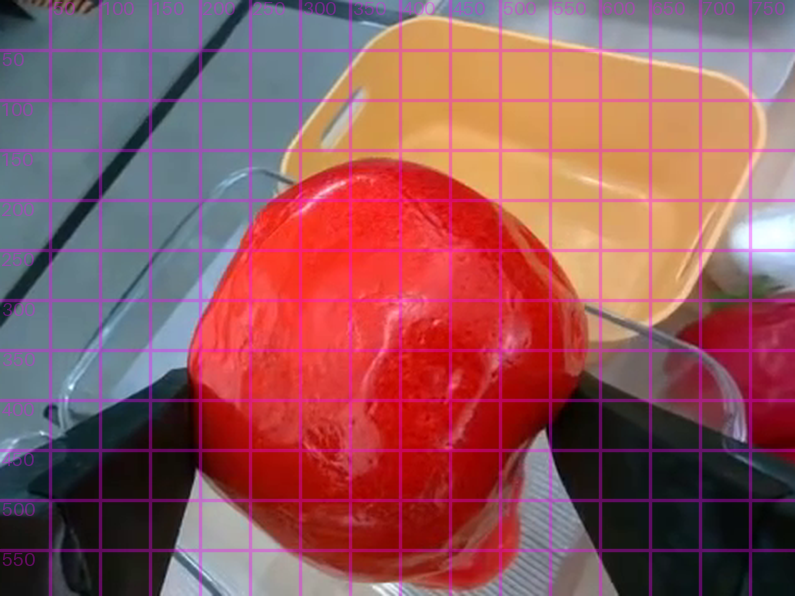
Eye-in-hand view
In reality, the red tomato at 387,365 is 6.2 cm wide.
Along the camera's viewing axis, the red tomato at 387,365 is 8.2 cm out.
